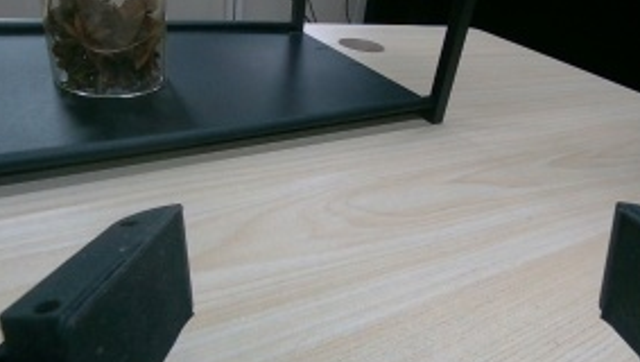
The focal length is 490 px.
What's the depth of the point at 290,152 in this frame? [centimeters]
It's roughly 28.0 centimeters from the lens.
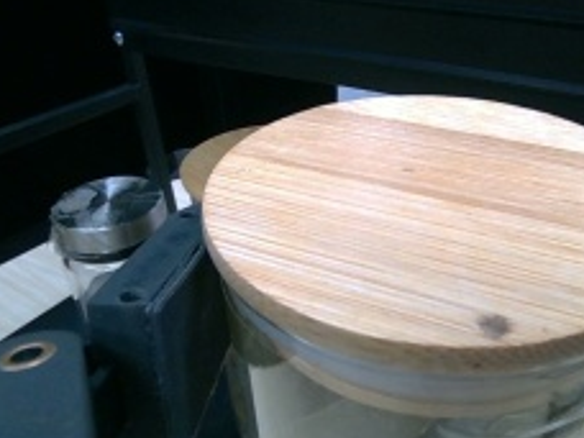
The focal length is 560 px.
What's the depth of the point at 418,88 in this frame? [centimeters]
It's roughly 27.3 centimeters from the lens.
